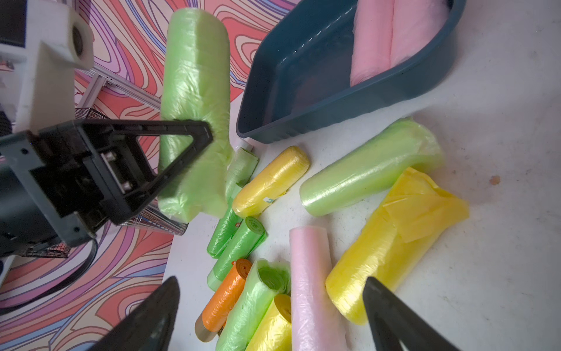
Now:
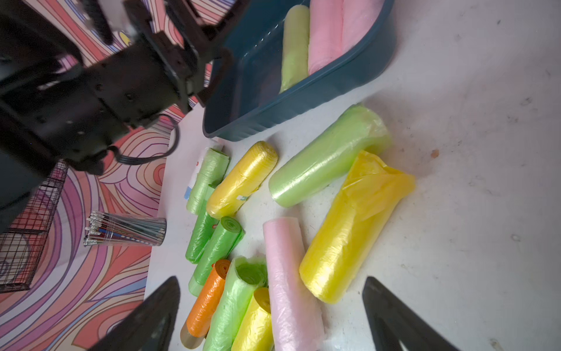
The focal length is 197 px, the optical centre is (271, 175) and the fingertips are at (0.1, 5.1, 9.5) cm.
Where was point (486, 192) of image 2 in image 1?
[557, 230]
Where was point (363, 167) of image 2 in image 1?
[409, 185]
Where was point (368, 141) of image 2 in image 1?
[417, 158]
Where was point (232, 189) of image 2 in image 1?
[259, 190]
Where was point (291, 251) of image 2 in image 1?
[318, 262]
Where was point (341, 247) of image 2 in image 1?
[376, 267]
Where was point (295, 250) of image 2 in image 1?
[322, 262]
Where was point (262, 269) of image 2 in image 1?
[283, 275]
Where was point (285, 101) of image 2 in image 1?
[324, 110]
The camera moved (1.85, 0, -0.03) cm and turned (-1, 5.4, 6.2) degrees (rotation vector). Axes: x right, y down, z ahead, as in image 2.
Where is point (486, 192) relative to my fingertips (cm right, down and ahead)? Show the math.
In image 1: (557, 230)
Lens distortion: small
Corrected for the turn = (557, 230) rotated by (1, -5.4, -6.2) degrees = (509, 194)
Parallax in x = 509 - 486 = 23 px
Pixels from centre = 509 - 271 = 238 px
Depth = (focal length · move right - pixels from centre · move ahead) / parallax = (197 · 1.85 - 238 · (-0.03)) / 23 = (364.45 - (-7.14)) / 23 = 371.59 / 23 = 16.2 cm
Right of the camera ≈ 17.8 cm
Down from the camera ≈ 1.3 cm
Offset = (right, down, depth) - fingertips = (17.8, 1.3, 16.2) - (0.1, 5.1, 9.5) = (17.7, -3.8, 6.7) cm
If I closed now, would that point be between the fingertips? no
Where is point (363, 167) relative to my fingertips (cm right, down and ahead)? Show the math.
In image 1: (409, 185)
Lens distortion: small
Corrected for the turn = (409, 185) rotated by (1, -5.4, -6.2) degrees = (383, 168)
Parallax in x = 383 - 363 = 20 px
Pixels from centre = 383 - 271 = 112 px
Depth = (focal length · move right - pixels from centre · move ahead) / parallax = (197 · 1.85 - 112 · (-0.03)) / 20 = (364.45 - (-3.36)) / 20 = 367.81 / 20 = 18.4 cm
Right of the camera = (x - centre x) · depth / focal length = (363 - 271) · 18.4 / 197 = 8.6 cm
Down from the camera = (y - centre y) · depth / focal length = (167 - 175) · 18.4 / 197 = -0.7 cm
Offset = (right, down, depth) - fingertips = (8.6, -0.7, 18.4) - (0.1, 5.1, 9.5) = (8.5, -5.8, 8.9) cm
If I closed now, would that point be between the fingertips? no
